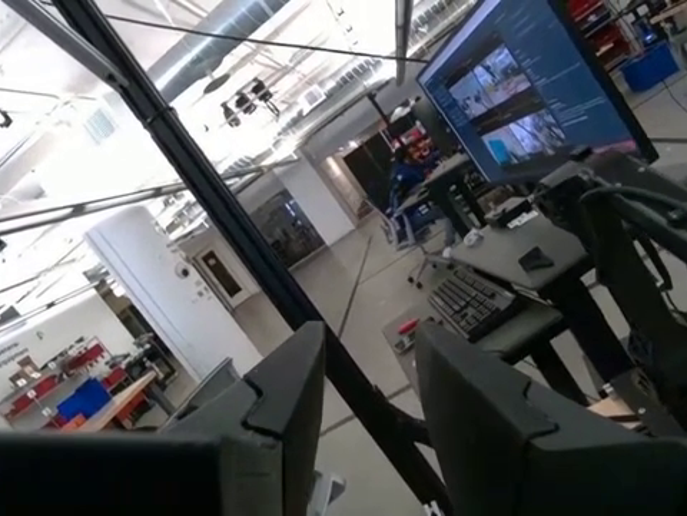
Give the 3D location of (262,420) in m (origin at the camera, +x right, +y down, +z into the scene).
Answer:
(-0.011, 0.022, 0.062)

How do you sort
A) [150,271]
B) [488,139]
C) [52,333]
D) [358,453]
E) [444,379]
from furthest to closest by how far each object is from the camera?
1. [52,333]
2. [150,271]
3. [358,453]
4. [488,139]
5. [444,379]

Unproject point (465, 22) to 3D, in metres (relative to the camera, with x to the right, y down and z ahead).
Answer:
(0.266, -0.512, 1.019)

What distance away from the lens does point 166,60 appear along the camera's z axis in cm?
345.8

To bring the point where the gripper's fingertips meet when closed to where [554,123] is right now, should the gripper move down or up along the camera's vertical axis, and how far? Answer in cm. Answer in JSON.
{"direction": "up", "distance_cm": 29.5}

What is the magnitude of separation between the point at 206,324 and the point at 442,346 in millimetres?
4606

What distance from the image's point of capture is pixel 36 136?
3.57 metres

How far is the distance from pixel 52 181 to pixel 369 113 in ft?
10.77

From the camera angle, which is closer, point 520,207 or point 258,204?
point 520,207

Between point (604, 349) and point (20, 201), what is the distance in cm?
420.3

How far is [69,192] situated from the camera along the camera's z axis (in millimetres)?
3798

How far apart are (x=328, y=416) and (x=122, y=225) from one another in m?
2.58

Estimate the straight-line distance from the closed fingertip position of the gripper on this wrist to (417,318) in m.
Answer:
1.33

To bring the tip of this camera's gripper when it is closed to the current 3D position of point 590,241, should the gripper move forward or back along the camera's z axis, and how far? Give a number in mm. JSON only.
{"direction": "forward", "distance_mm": 426}

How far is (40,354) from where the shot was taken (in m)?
4.52

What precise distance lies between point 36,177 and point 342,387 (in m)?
4.04

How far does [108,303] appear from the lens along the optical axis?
16.163 ft

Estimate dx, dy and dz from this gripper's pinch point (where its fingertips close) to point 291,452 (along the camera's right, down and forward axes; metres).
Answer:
(-0.014, 0.008, -0.044)

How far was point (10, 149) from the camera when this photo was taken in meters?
3.51

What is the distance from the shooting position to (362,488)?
8.014 feet

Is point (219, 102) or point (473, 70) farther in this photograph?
point (219, 102)

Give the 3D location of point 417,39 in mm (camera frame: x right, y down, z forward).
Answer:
(786, -2340, 5006)

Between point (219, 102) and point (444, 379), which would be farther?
point (219, 102)

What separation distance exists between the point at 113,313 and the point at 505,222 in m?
4.62

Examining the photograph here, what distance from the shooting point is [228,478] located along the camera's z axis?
3.9cm

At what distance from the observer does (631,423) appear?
0.70 metres

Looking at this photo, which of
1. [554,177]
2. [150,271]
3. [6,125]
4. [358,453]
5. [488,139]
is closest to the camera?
[554,177]
